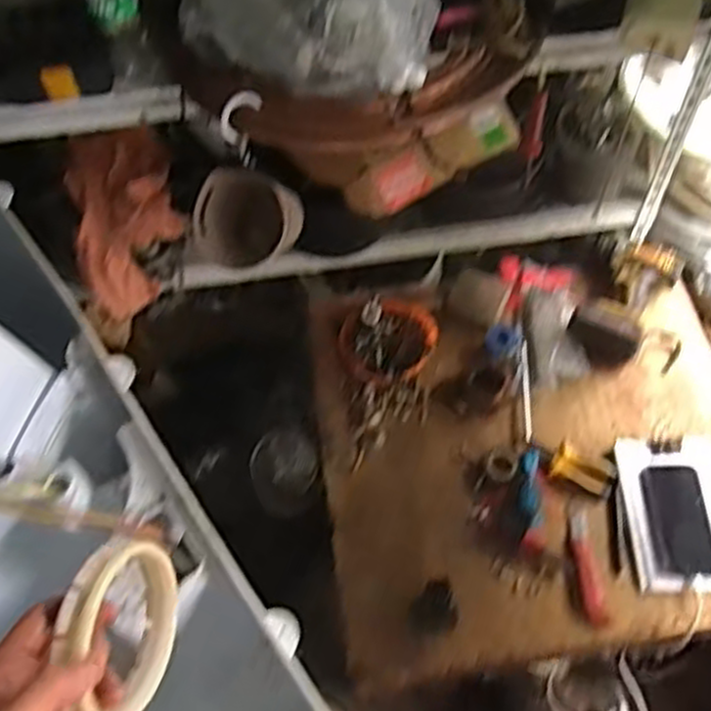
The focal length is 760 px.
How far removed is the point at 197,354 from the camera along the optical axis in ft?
4.896

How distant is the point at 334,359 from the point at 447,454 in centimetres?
23.4

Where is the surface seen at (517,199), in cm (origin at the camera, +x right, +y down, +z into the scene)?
(28.1, -27.1, 128.8)

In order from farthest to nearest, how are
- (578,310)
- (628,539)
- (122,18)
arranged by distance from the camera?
(578,310)
(628,539)
(122,18)

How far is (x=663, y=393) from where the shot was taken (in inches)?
48.56

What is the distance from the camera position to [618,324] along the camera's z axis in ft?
3.982

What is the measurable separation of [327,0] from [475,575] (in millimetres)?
795

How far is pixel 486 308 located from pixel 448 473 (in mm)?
281

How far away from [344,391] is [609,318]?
0.445m

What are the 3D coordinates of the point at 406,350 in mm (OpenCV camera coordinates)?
(82, -10, 1223)

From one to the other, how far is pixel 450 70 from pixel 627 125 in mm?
440

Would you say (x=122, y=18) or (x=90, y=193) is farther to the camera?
(x=90, y=193)

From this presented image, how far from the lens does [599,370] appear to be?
1251mm

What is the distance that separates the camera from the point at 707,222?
134.1 centimetres

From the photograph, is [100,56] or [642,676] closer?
[100,56]

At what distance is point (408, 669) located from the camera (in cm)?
107.2

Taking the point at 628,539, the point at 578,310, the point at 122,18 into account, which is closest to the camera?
the point at 122,18

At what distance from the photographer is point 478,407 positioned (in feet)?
4.004

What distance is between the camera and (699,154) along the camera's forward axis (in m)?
1.289

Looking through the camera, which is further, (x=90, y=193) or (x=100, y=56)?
(x=90, y=193)

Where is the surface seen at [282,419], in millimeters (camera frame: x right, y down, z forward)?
(-138, 117, 1494)

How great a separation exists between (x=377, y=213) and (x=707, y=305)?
2.386 feet

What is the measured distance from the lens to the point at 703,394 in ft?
4.223
